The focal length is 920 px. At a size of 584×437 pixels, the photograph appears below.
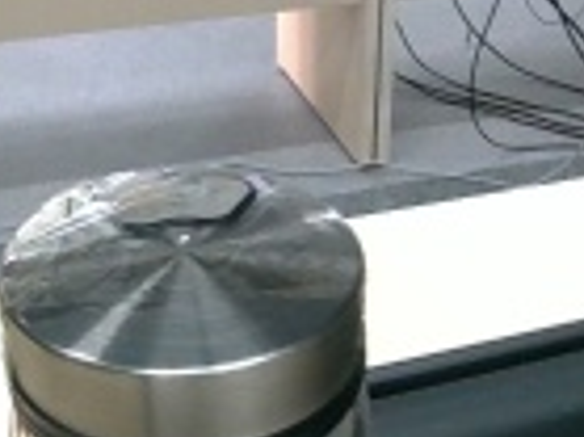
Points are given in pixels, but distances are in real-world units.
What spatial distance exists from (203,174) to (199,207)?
0.40 inches

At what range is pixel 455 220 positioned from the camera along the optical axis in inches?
14.67

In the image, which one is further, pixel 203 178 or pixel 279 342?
pixel 203 178

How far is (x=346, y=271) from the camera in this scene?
133 millimetres

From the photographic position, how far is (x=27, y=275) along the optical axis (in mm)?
129

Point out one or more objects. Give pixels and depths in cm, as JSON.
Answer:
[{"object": "jar", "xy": [182, 422], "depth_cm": 11.7}]

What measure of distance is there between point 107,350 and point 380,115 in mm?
1640

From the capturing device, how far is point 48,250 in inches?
5.31

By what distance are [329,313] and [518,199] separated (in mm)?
280

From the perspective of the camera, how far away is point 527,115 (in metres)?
1.927

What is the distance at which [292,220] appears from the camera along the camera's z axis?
143 mm

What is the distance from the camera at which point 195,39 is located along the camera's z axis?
237.3cm

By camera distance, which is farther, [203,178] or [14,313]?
[203,178]

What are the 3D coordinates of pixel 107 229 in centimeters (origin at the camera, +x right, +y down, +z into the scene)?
(-2.8, 0.2, 13.9)

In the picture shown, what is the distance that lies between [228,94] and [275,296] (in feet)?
6.475

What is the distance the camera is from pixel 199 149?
1847 millimetres

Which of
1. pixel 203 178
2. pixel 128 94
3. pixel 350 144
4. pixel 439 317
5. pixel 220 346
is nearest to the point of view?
pixel 220 346

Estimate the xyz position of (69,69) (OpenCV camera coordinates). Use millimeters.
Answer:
(-533, -357, 2189)
